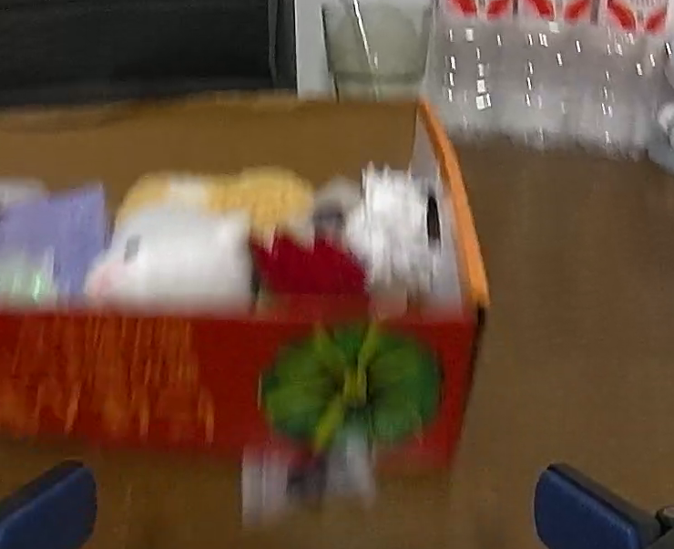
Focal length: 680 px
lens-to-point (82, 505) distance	118 millimetres
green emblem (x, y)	(352, 380)
